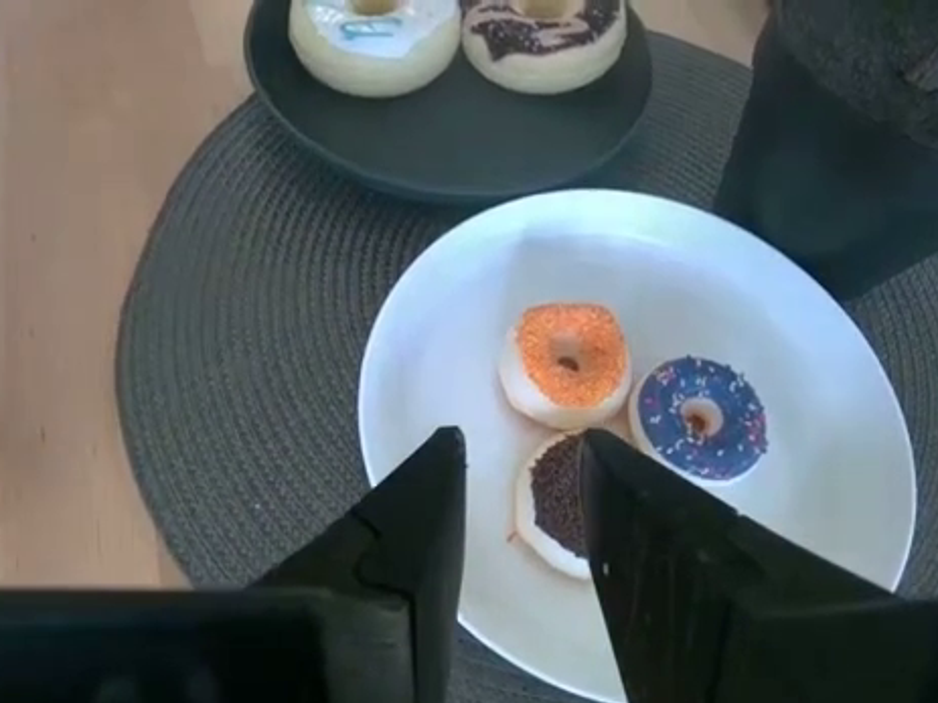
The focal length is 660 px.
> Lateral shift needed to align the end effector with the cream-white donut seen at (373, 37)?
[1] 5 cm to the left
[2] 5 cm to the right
[1]
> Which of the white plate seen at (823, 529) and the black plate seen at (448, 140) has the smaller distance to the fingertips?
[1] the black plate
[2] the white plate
[2]
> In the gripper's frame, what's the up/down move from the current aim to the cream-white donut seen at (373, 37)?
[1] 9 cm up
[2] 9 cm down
[1]
